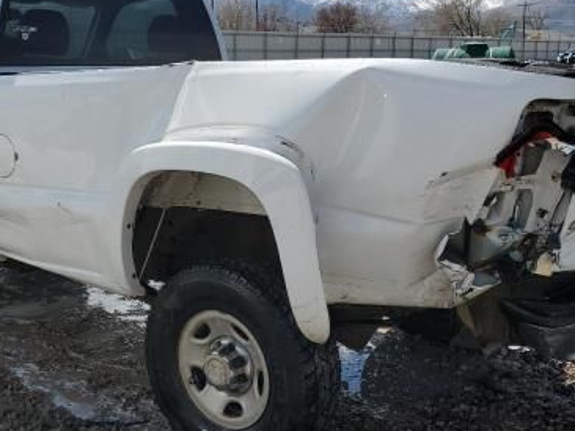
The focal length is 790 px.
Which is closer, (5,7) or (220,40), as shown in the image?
(5,7)

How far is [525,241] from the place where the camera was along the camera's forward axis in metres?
2.77

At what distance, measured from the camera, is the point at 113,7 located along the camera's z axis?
4546 mm

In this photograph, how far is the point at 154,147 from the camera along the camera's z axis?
294 cm

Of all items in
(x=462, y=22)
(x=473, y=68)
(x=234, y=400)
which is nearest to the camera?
(x=473, y=68)

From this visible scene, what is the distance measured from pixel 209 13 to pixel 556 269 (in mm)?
3118

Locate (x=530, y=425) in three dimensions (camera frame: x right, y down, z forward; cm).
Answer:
(110, 95, 364)

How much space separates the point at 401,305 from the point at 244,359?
677 mm

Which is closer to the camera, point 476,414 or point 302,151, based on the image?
point 302,151

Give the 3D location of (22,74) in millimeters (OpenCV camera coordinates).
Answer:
(-1230, -653, 3636)

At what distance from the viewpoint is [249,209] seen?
3033 millimetres

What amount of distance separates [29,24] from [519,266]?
2.82 meters

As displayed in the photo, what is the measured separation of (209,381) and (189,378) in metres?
0.13

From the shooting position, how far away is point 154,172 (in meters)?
2.99

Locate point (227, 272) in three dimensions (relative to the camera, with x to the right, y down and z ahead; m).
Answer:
(-0.23, 0.22, 2.97)

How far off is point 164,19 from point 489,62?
2.42 m

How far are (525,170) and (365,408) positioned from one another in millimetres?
1595

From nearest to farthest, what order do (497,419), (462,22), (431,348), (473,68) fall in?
(473,68)
(497,419)
(431,348)
(462,22)

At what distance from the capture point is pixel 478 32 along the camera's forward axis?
2805 inches

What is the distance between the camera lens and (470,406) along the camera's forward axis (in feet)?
12.5

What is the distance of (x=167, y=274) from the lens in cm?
362

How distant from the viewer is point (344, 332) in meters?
3.08

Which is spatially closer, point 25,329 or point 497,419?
point 497,419
